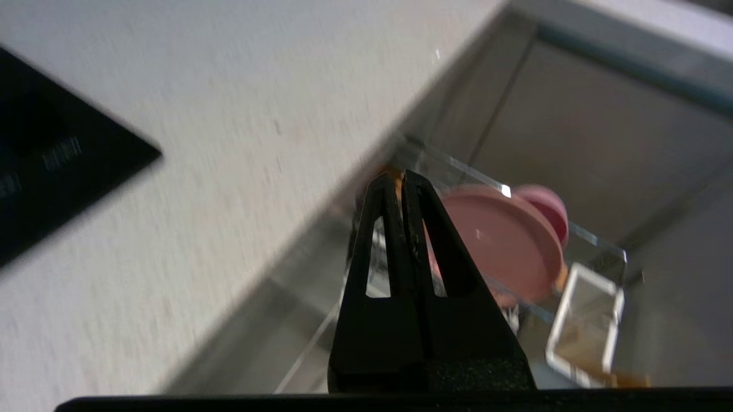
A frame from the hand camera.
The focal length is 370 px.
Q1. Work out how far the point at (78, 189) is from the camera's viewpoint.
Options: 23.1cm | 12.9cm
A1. 23.1cm

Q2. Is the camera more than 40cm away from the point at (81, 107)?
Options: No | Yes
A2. No

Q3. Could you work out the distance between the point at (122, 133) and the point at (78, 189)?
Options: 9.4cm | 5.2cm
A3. 5.2cm

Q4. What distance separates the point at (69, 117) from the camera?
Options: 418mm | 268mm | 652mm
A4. 268mm

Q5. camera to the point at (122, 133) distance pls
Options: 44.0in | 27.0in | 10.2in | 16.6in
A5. 10.2in

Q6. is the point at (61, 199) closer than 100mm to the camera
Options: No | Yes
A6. No

